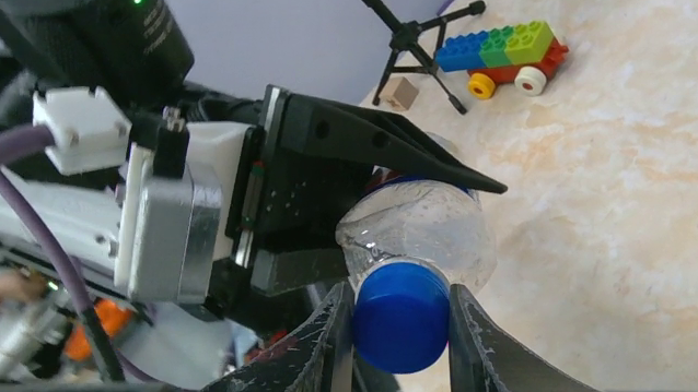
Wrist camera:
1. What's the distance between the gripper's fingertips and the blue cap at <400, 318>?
0.016 m
